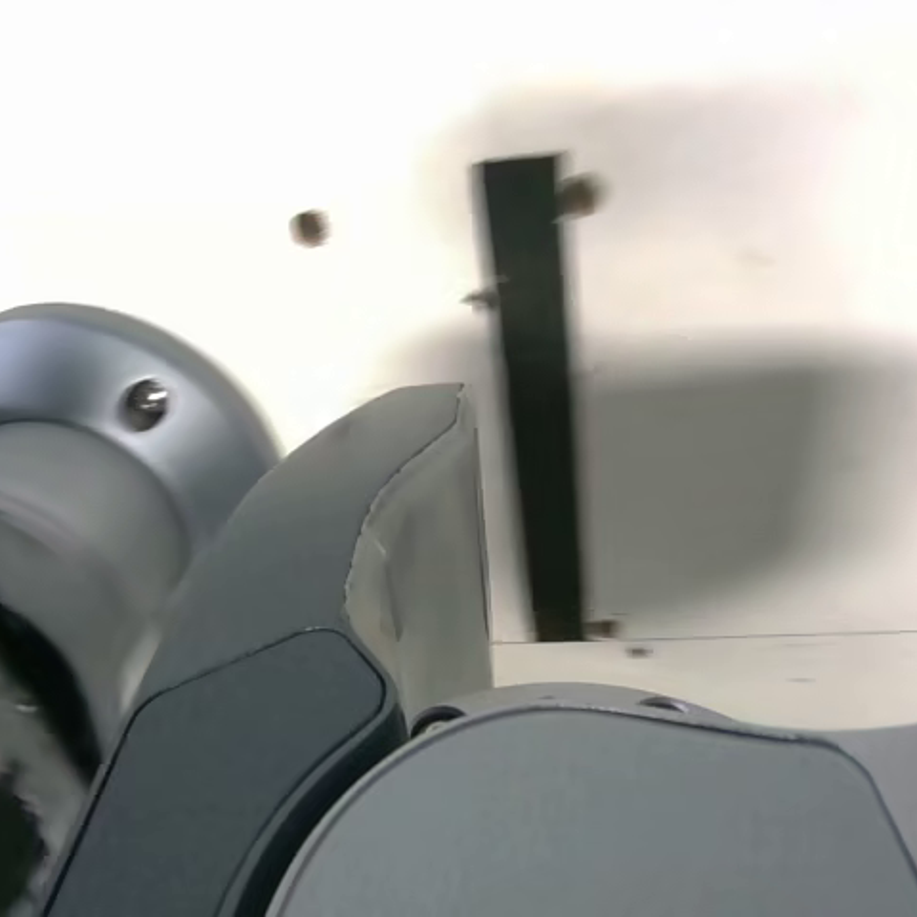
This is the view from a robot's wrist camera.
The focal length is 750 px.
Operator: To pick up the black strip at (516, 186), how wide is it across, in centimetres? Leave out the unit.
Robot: 1.6
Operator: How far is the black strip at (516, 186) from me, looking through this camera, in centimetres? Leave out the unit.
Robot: 16.8
